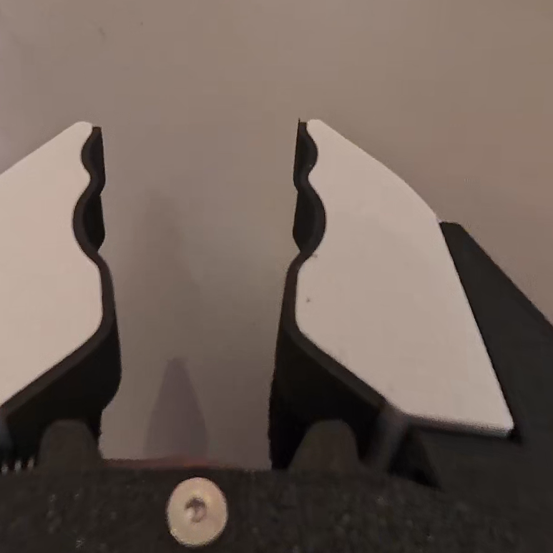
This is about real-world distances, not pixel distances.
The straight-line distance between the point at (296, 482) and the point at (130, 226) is 0.18 metres.
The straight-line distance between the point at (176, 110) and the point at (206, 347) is 0.12 metres.
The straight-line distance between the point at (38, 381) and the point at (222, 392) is 0.12 metres.
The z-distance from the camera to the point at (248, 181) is 0.22 metres.
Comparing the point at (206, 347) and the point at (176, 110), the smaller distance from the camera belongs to the point at (206, 347).
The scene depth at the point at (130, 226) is 0.22 metres.
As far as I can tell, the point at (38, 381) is 0.07 metres from the camera.
